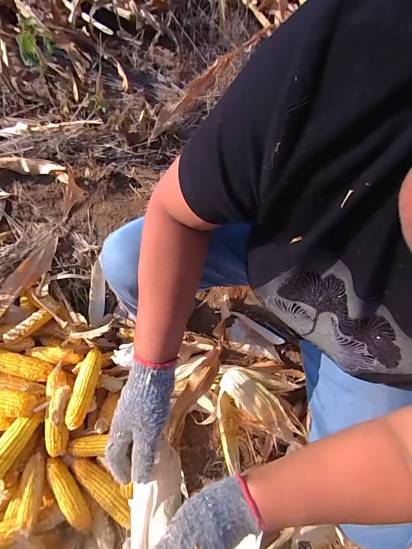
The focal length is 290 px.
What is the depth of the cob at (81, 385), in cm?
73.1
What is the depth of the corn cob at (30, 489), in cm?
64.9
